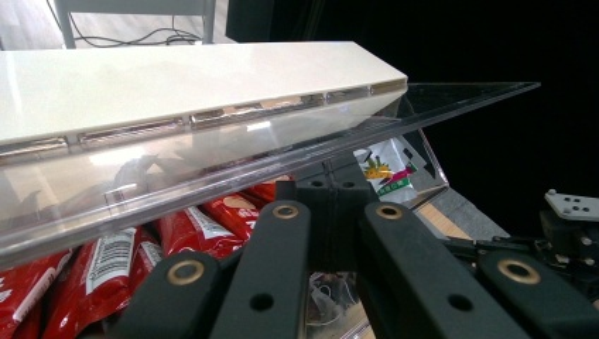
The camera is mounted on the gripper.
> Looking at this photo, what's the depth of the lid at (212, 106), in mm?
~150 mm
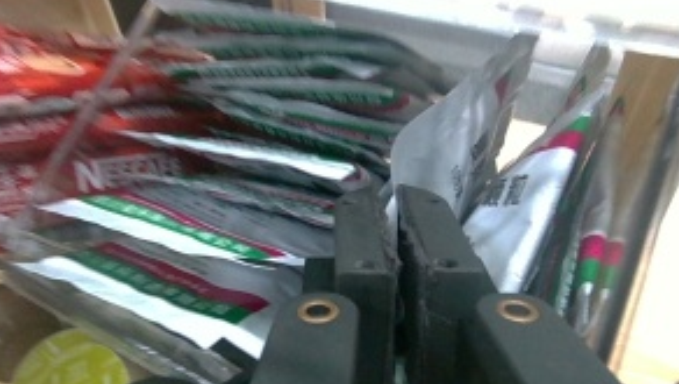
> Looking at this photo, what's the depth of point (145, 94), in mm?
~149 mm
